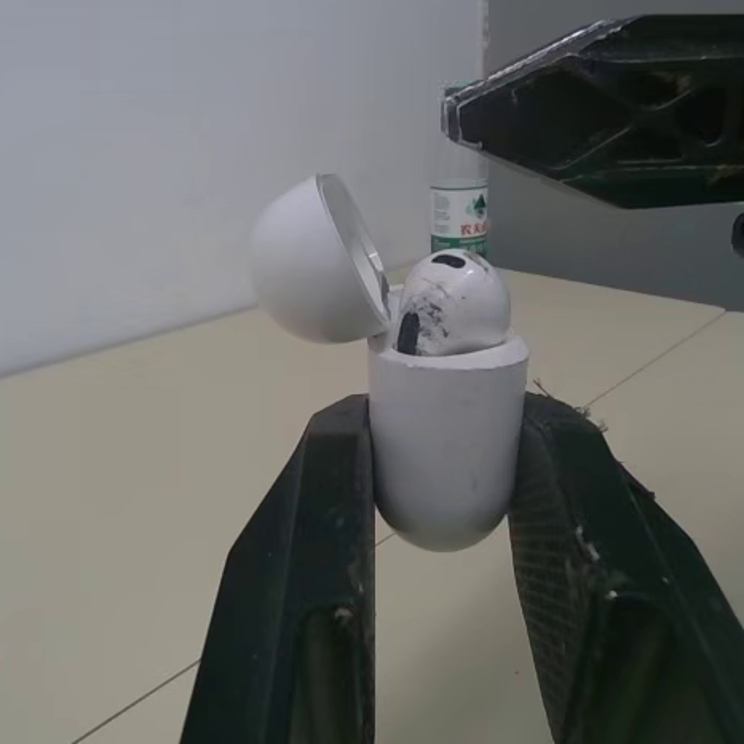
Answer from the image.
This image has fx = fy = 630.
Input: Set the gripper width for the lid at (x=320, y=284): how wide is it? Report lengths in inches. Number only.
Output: 0.6
